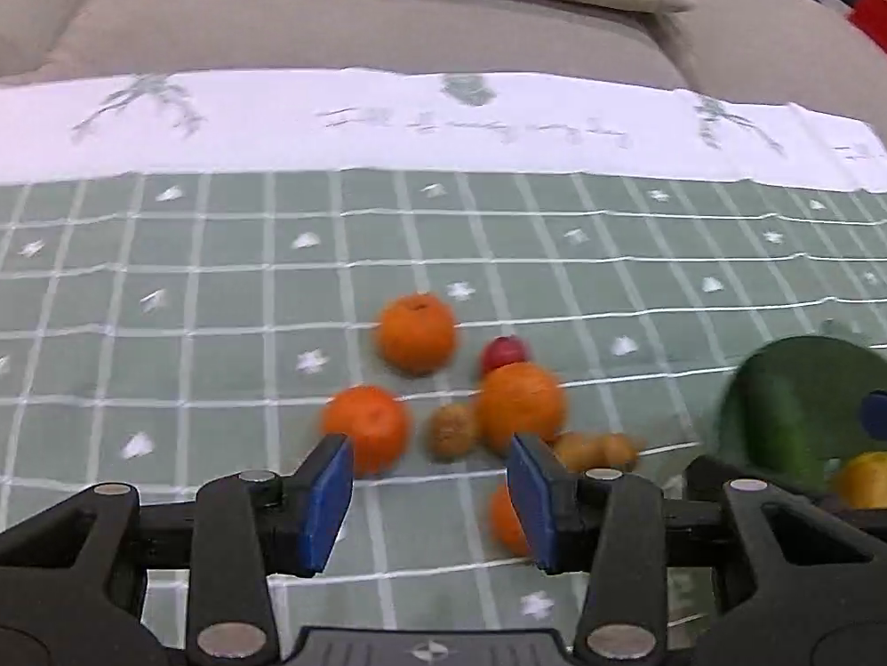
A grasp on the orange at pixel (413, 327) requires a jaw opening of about 4.3cm.
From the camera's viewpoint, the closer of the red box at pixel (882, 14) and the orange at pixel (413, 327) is the orange.
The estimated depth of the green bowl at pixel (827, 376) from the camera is 32.1cm.
